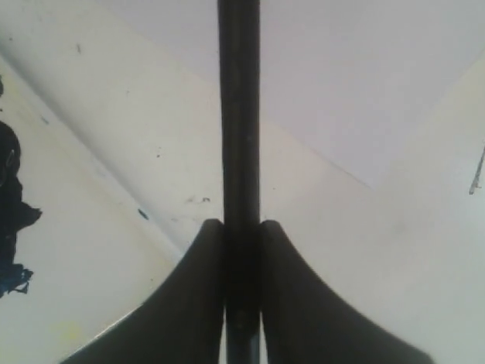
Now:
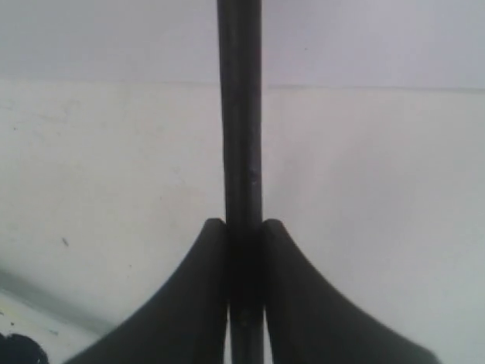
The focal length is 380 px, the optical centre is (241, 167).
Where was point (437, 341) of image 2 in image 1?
[349, 237]
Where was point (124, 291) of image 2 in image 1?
[115, 112]
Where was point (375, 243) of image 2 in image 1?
[329, 139]
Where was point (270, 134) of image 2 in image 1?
[279, 17]
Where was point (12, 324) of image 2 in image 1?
[3, 108]
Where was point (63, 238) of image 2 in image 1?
[77, 44]
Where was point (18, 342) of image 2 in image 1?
[1, 127]
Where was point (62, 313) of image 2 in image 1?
[53, 113]
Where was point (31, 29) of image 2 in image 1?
out of view
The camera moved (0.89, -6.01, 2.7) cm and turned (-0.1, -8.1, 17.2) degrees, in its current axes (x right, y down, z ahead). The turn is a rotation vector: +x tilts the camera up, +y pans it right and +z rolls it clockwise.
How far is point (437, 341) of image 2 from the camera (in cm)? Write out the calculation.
Match in image 1: (349, 237)
Lens distortion: small
Corrected for the turn = (349, 237) rotated by (0.1, 8.1, -17.2) degrees = (426, 195)
Shift in y = 195 - 341 = -146 px
Pixels from centre = 195 - 167 = 28 px
Depth = (focal length * move down - pixels from centre * move ahead) / shift = (380 * (-6.01) - 28 * 2.7) / (-146) = (-2283.8 - 75.6) / (-146) = -2359.4 / (-146) = 16.2 cm
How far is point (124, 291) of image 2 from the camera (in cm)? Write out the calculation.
Match in image 1: (115, 112)
Lens distortion: small
Corrected for the turn = (115, 112) rotated by (0.1, 8.1, -17.2) degrees = (161, 144)
Shift in y = 144 - 291 = -147 px
Pixels from centre = 144 - 167 = -23 px
Depth = (focal length * move down - pixels from centre * move ahead) / shift = (380 * (-6.01) - (-23) * 2.7) / (-147) = (-2283.8 - (-62.1)) / (-147) = -2221.7 / (-147) = 15.1 cm
